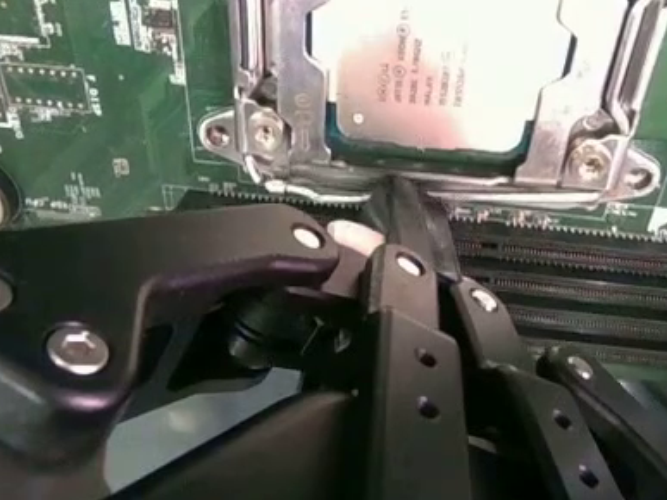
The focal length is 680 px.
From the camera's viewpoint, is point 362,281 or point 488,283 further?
point 488,283

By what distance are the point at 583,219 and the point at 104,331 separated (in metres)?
0.121

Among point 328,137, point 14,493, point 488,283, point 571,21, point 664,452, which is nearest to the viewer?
point 14,493

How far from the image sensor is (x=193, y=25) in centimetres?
14.5

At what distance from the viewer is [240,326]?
107 mm

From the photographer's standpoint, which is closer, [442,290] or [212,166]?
[442,290]

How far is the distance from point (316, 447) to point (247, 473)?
10mm

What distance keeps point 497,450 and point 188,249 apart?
0.167ft

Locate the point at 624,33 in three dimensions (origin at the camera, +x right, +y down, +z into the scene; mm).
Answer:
(55, -41, 128)

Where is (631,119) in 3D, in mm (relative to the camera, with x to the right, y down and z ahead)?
(61, -27, 138)

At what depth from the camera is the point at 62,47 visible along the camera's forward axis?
0.153m

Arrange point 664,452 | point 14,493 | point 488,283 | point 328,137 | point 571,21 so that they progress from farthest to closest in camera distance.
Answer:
point 488,283
point 328,137
point 571,21
point 664,452
point 14,493

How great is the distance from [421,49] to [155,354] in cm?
7.7

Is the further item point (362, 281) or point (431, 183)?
point (431, 183)

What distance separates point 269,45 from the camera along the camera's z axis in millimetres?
139

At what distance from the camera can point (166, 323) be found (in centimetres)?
9.2

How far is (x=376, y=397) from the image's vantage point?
8.0cm

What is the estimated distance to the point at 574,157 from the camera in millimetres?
143

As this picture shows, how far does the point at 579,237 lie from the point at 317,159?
0.214 feet

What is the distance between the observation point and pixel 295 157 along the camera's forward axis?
0.499ft

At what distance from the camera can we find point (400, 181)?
0.155 meters

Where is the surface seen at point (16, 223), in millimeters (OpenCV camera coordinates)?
(-85, -7, 186)

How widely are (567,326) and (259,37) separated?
10.6 cm
